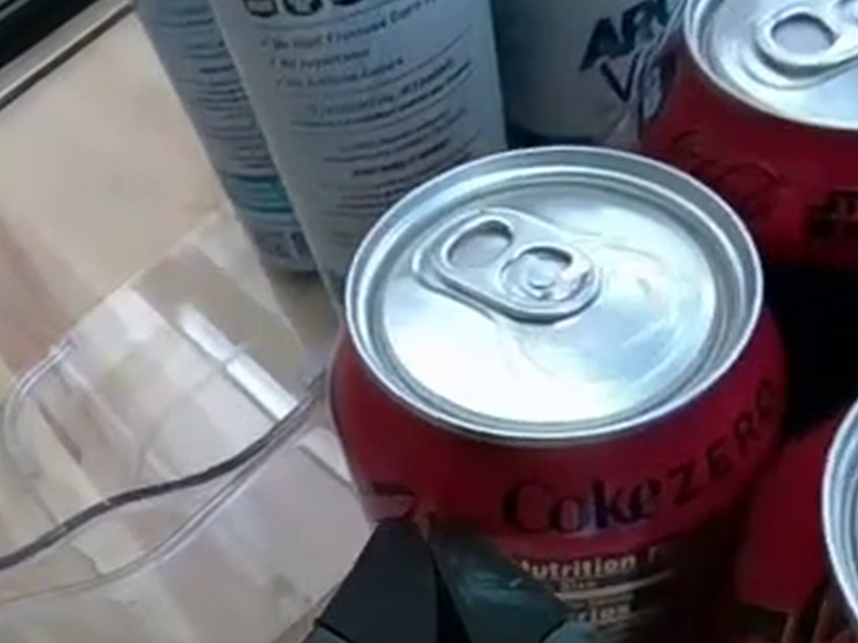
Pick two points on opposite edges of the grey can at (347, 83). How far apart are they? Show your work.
Actual size: about 5.1 cm
Endpoints: (261, 119), (489, 25)
Size in the image = sqrt((489 - 261)^2 + (119 - 25)^2) = 247 px
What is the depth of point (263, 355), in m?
0.291
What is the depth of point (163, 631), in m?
0.247
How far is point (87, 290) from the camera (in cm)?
33.4
